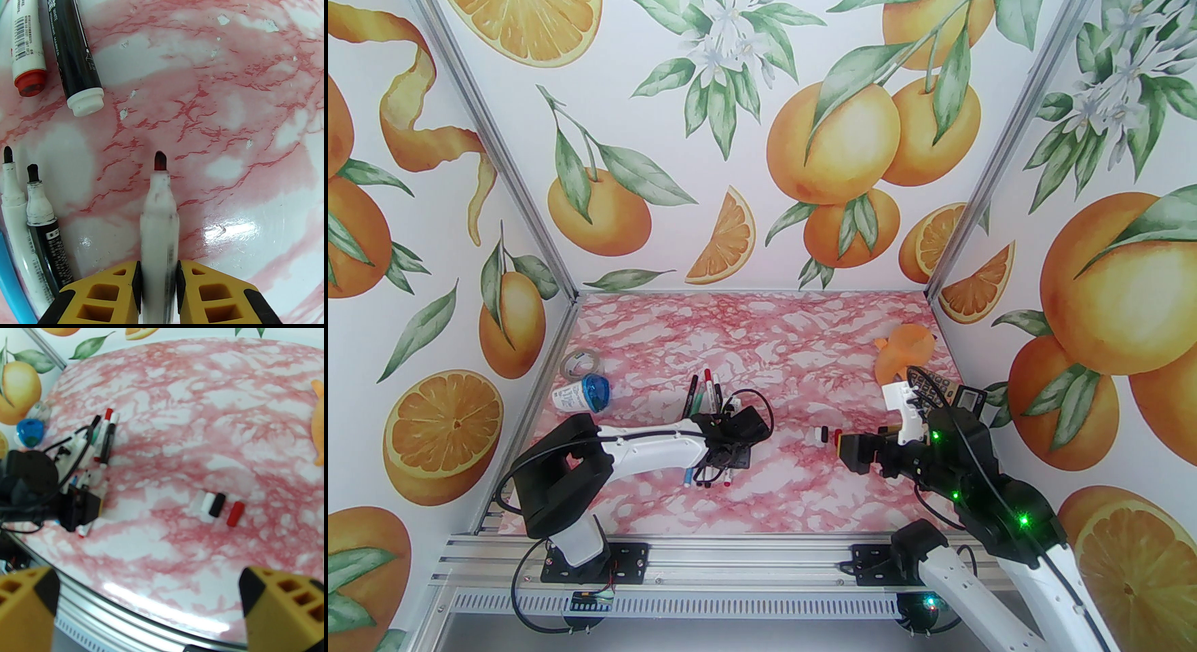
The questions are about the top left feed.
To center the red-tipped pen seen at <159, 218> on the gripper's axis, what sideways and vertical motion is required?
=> Right: 0.6 centimetres; up: 2.9 centimetres.
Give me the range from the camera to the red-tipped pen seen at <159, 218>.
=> 7.8 centimetres.
